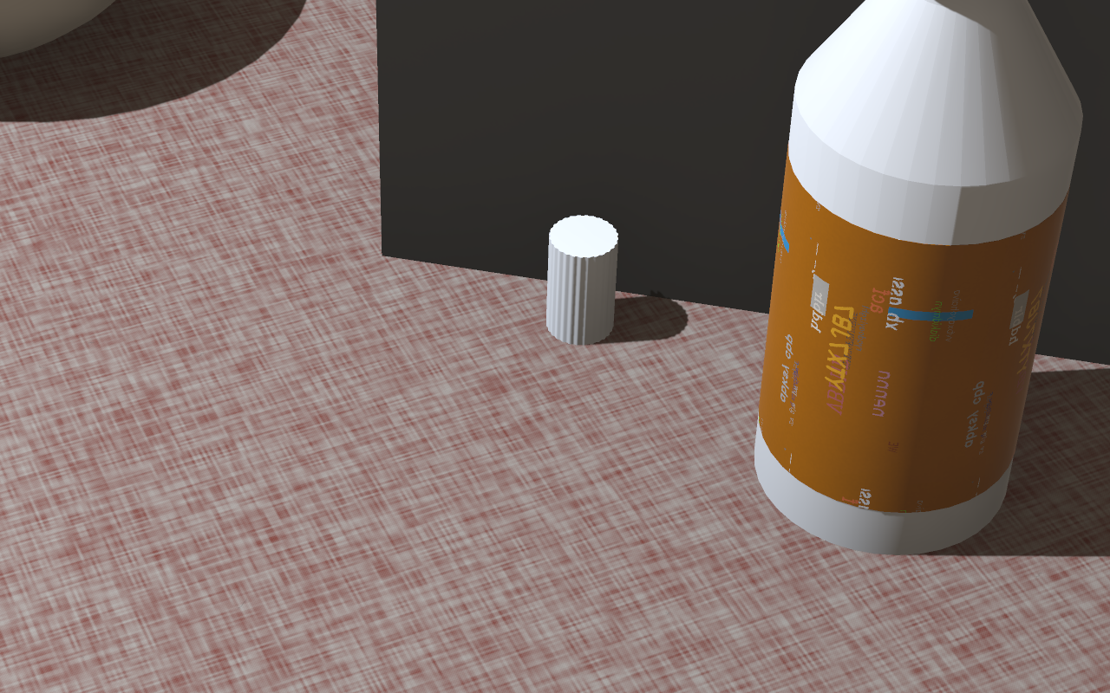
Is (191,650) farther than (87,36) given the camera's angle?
No

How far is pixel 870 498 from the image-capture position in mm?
600

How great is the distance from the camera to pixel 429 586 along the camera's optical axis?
59.8 centimetres

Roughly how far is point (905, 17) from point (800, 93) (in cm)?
3.5

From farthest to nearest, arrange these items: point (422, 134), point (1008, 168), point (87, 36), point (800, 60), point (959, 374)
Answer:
point (87, 36)
point (422, 134)
point (800, 60)
point (959, 374)
point (1008, 168)

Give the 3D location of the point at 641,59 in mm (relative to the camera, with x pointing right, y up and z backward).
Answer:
(23, 76, -636)

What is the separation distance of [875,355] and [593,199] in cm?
12.5

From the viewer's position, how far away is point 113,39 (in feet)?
2.554

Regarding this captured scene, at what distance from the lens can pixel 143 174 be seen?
2.375 ft

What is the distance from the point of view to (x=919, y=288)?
0.555 m

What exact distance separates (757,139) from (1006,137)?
0.119 m

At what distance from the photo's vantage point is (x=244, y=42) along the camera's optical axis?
0.779 m

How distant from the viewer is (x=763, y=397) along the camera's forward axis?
61.7 cm

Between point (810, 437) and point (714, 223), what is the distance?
0.090 meters

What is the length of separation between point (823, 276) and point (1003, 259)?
1.66 inches

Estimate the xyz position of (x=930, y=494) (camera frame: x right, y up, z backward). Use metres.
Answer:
(0.093, -0.037, -0.598)

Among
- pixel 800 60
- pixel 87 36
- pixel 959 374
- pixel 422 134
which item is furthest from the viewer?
pixel 87 36

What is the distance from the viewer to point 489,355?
2.183 ft

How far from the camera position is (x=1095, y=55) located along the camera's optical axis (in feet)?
1.995

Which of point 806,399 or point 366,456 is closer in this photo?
point 806,399

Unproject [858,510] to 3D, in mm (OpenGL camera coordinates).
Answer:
(76, -41, -603)

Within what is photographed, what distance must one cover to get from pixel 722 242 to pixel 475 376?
0.078 meters
